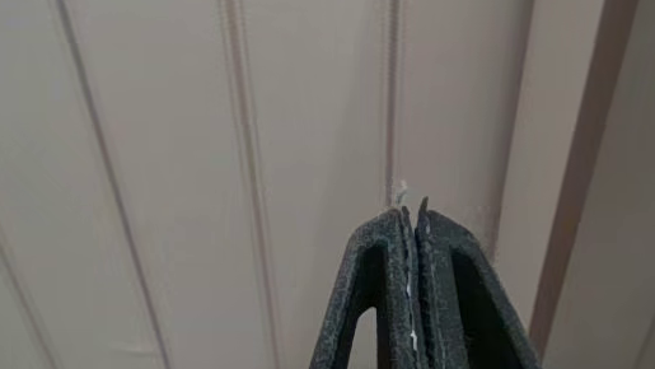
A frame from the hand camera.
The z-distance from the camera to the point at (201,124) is 73.4 cm.
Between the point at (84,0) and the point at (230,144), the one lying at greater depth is the point at (230,144).
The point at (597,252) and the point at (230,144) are 39.5 cm apart.
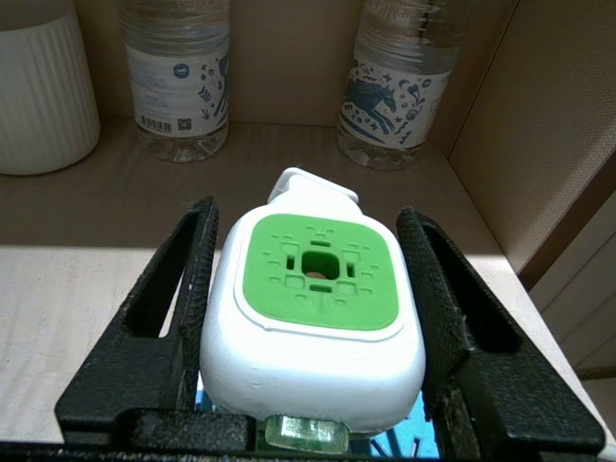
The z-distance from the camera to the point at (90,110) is 29.5 cm.
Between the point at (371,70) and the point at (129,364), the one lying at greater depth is the point at (371,70).
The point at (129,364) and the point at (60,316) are 17.3 cm apart.
